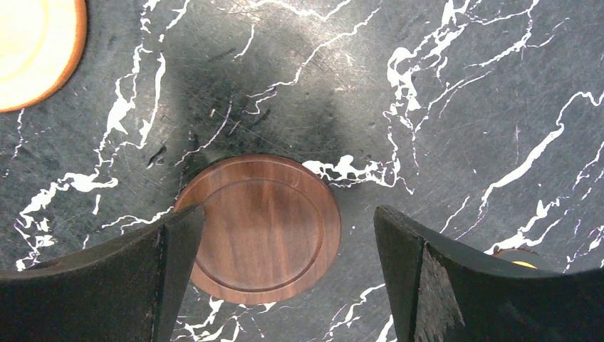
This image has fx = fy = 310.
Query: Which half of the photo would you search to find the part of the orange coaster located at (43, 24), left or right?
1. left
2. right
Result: 1
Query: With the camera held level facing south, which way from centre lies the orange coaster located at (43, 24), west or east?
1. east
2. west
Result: 1
